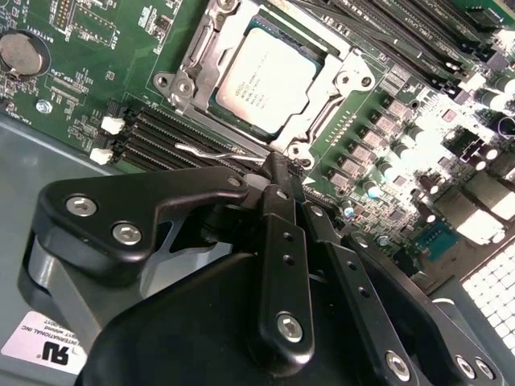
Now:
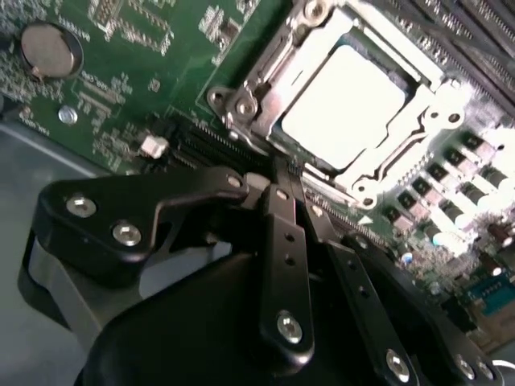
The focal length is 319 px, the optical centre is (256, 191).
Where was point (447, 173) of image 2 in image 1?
[370, 131]
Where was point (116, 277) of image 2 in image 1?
on the gripper
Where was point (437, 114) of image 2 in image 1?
[347, 79]
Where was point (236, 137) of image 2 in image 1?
[181, 112]
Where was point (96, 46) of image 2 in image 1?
[58, 46]
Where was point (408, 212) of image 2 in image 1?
[343, 170]
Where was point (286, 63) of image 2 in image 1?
[211, 47]
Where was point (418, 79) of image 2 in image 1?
[325, 50]
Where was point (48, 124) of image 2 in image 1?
[29, 115]
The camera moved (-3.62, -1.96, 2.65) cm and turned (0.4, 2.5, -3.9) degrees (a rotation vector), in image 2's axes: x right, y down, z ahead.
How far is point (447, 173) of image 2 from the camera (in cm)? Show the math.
In image 1: (370, 131)
Lens distortion: small
With the camera's turn undone = (370, 131) rotated by (-0.4, -2.5, 3.9) degrees = (358, 141)
Disparity in x = 358 - 447 = -89 px
Pixels from centre = 358 - 256 = 102 px
Depth = (focal length * move right - pixels from centre * move ahead) / disparity = (319 * (-3.62) - 102 * 2.65) / (-89) = (-1154.78 - 270.3) / (-89) = -1425.08 / (-89) = 16.0 cm
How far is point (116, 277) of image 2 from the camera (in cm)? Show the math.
In image 1: it moves with the camera, so can't triangulate
Depth ~ 6.8 cm
